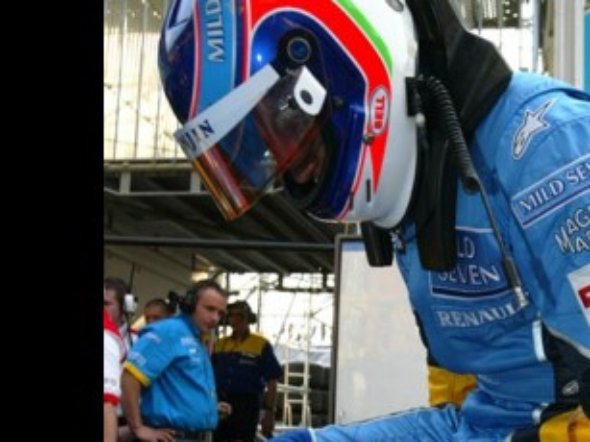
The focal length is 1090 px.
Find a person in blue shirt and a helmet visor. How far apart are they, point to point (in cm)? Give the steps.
Person in blue shirt: pixel (487, 306), depth ≈ 118.0 cm
Helmet visor: pixel (260, 141), depth ≈ 114.5 cm
Offset across the image ≈ 29.5 cm
Depth offset = 118.0 − 114.5 = 3.5 cm
Total distance = √(offset across the image² + depth offset²) = √(29.5² + 3.5²) = 29.7 cm
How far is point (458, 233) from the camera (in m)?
1.156
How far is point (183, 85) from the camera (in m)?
1.124
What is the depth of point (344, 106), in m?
1.137
